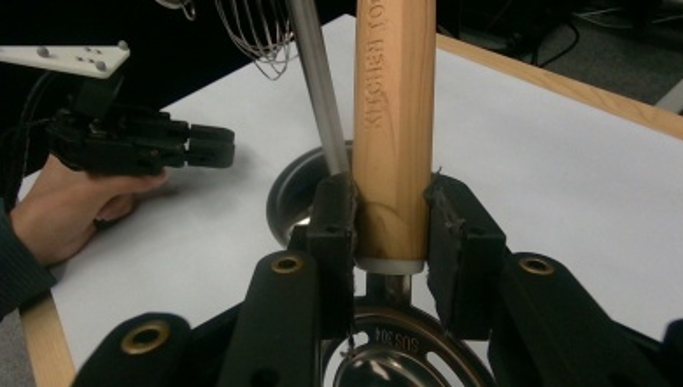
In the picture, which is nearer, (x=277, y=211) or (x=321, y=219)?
(x=321, y=219)

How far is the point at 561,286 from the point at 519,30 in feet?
5.62

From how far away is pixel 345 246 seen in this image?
7.5cm

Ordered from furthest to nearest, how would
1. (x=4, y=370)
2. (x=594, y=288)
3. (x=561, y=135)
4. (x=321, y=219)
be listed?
(x=4, y=370) → (x=561, y=135) → (x=594, y=288) → (x=321, y=219)

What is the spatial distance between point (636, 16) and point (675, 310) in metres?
1.62

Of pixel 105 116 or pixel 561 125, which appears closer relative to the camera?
pixel 105 116

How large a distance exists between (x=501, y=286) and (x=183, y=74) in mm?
1350

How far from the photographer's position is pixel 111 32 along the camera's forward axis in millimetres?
1046

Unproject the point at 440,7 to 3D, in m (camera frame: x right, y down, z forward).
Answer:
(0.389, -0.729, 1.469)

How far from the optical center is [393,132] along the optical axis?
0.10 metres

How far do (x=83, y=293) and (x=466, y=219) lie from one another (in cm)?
35.8

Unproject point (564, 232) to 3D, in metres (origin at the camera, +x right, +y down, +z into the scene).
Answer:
(0.175, 0.030, 0.294)

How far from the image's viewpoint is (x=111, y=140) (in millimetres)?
299

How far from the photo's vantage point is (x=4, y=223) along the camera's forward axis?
311mm

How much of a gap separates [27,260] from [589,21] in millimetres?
2059

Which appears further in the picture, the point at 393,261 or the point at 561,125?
the point at 561,125

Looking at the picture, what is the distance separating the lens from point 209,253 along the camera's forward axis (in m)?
0.34

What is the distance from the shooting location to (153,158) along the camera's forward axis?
1.015 feet

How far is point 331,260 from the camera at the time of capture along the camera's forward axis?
76 mm

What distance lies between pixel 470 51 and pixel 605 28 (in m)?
1.52

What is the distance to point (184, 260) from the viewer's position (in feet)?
1.10

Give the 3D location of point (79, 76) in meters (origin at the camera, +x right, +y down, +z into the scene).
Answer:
(-0.194, -0.087, 0.285)

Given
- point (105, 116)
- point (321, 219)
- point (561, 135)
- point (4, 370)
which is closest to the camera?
point (321, 219)
